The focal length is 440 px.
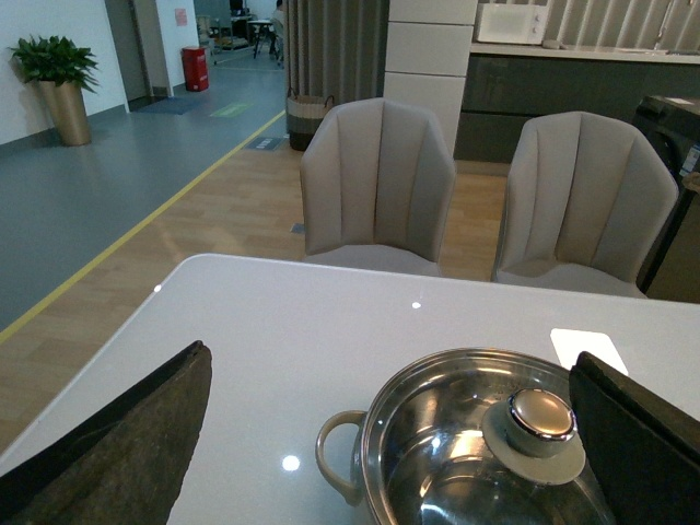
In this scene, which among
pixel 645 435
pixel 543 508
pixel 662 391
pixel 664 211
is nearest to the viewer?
pixel 645 435

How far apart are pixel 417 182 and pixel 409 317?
78.3cm

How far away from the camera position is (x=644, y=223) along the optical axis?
1.298m

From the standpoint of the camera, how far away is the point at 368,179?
1460mm

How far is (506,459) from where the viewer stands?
0.287 metres

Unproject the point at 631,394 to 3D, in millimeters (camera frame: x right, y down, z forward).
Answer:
(54, 24, 83)

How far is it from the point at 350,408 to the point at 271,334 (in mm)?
187

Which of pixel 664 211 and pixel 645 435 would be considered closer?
pixel 645 435

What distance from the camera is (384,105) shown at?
4.627ft

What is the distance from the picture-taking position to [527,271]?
4.611ft

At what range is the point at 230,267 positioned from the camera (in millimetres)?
830

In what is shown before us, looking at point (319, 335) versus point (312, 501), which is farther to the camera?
point (319, 335)

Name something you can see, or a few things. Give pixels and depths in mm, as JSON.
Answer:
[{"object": "knob", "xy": [539, 416], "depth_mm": 293}]

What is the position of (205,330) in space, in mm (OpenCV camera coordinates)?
(-223, 95, 675)

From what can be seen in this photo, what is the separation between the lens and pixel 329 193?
4.706 ft

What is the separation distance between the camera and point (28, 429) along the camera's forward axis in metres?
0.502

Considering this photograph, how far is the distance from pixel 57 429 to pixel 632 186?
1.496 meters

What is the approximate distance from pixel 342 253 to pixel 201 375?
1.409 meters
